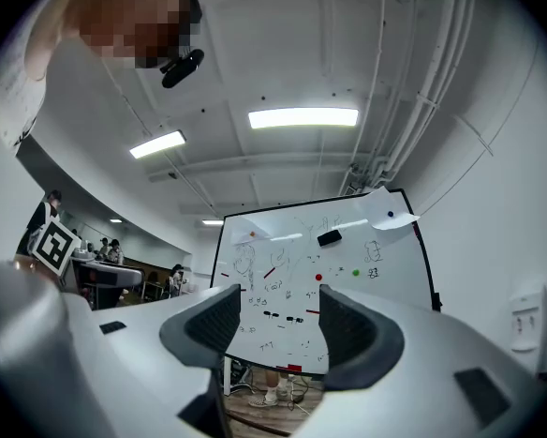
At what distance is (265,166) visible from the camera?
9.208 ft

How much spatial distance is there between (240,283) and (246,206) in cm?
358.2

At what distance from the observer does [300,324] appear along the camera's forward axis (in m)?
0.55

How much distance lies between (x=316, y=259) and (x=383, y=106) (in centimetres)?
253.2

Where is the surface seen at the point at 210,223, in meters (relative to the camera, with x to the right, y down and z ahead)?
(-2.209, 0.171, 4.731)

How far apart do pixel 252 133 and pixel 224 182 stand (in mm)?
1526

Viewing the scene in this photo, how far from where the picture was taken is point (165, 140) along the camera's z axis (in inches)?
64.26

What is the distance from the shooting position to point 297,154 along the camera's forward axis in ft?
8.22

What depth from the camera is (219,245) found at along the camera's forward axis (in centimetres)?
94.8

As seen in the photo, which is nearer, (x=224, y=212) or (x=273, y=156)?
(x=273, y=156)

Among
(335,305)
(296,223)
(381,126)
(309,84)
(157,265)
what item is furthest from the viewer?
(157,265)

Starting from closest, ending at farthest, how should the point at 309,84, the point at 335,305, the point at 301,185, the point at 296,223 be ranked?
the point at 335,305
the point at 296,223
the point at 309,84
the point at 301,185

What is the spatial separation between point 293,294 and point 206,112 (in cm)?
286.9

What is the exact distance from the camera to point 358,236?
63.1cm

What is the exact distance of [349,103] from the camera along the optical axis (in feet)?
5.28

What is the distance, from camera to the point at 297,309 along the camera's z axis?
58.8cm

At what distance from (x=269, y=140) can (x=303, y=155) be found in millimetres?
706

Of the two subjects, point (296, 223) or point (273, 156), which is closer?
point (296, 223)

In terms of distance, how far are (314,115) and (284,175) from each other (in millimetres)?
1760

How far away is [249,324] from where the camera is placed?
628 mm

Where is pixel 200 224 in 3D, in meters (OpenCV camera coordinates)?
(-2.707, 0.220, 4.976)

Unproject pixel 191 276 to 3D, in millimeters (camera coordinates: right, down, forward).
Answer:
(-2940, 2056, 4524)

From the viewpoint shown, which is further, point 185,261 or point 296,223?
point 185,261
